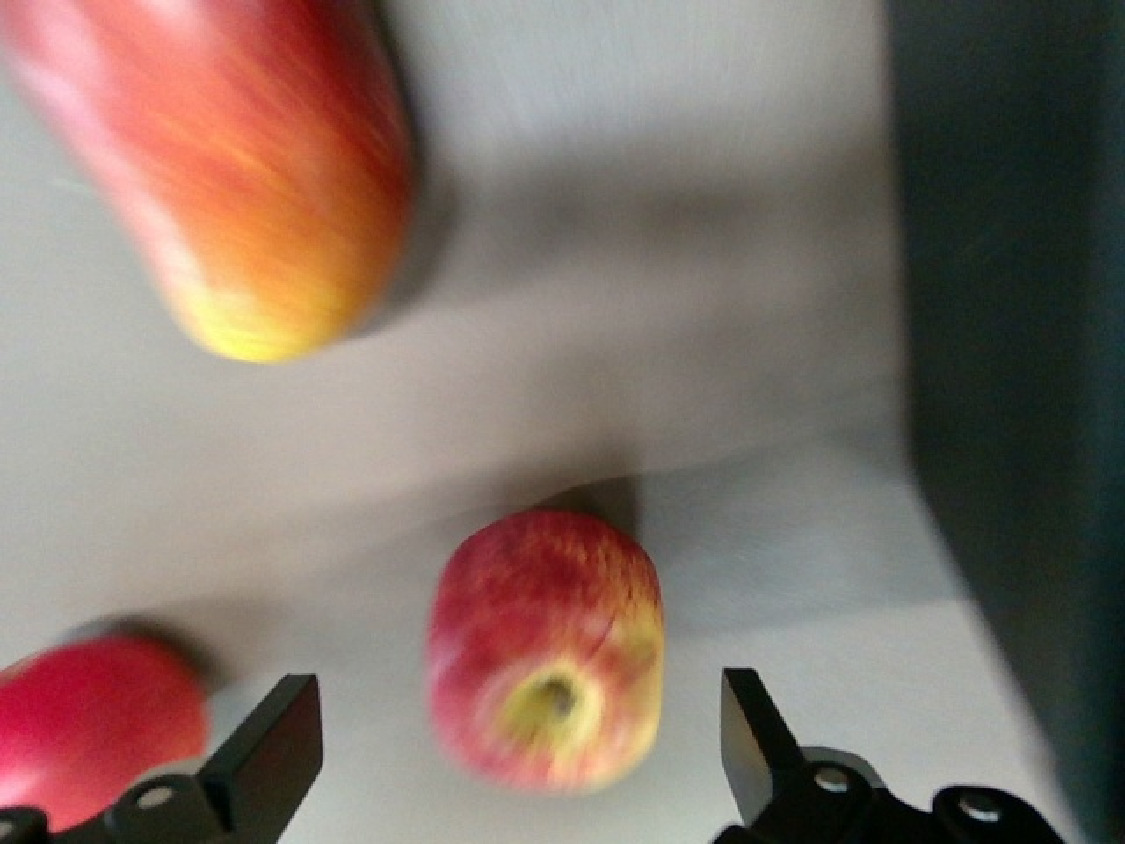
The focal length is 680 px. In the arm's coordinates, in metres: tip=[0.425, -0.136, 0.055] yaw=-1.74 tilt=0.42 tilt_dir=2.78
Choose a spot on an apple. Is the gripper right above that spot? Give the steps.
Apple: at (545, 647)
Spot straight below the gripper: (528, 669)
Gap right in the image ≈ 0.004 m
Gap up in the image ≈ 0.006 m
Image right, in the arm's axes = (cos(yaw), sin(yaw)) = (cos(-1.74), sin(-1.74)) = (-0.168, -0.986)
Image up, in the arm's axes = (-sin(yaw), cos(yaw)) = (0.986, -0.168)
Move = gap right * image right + gap up * image up = 0.004 * (-0.168, -0.986) + 0.006 * (0.986, -0.168) = (0.005, -0.005) m
Goal = tip + move = (0.425, -0.136) + (0.005, -0.005) = (0.430, -0.141) m
Length of the move = sqrt(0.005^2 + (-0.005)^2) = 0.007 m
Lined up (within 0.02 m)? 0.007 < 0.02, so yes
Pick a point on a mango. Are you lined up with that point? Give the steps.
Mango: at (229, 167)
Spot straight below the gripper: (528, 669)
Gap right in the image ≈ -0.047 m
Gap up in the image ≈ 0.118 m
Image right, in the arm's axes = (cos(yaw), sin(yaw)) = (cos(-1.74), sin(-1.74)) = (-0.168, -0.986)
Image up, in the arm's axes = (-sin(yaw), cos(yaw)) = (0.986, -0.168)
Move = gap right * image right + gap up * image up = -0.047 * (-0.168, -0.986) + 0.118 * (0.986, -0.168) = (0.124, 0.027) m
Goal = tip + move = (0.425, -0.136) + (0.124, 0.027) = (0.549, -0.109) m
Length of the move = sqrt(0.124^2 + 0.027^2) = 0.127 m
Lined up (within 0.02 m)? 0.127 >= 0.02, so no
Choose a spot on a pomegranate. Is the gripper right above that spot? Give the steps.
Pomegranate: at (97, 721)
Spot straight below the gripper: (528, 669)
Gap right in the image ≈ -0.141 m
Gap up in the image ≈ -0.047 m
Image right, in the arm's axes = (cos(yaw), sin(yaw)) = (cos(-1.74), sin(-1.74)) = (-0.168, -0.986)
Image up, in the arm's axes = (-sin(yaw), cos(yaw)) = (0.986, -0.168)
Move = gap right * image right + gap up * image up = -0.141 * (-0.168, -0.986) + (-0.047) * (0.986, -0.168) = (-0.023, 0.147) m
Goal = tip + move = (0.425, -0.136) + (-0.023, 0.147) = (0.402, 0.011) m
Length of the move = sqrt((-0.023)^2 + 0.147^2) = 0.149 m
Lined up (within 0.02 m)? 0.149 >= 0.02, so no
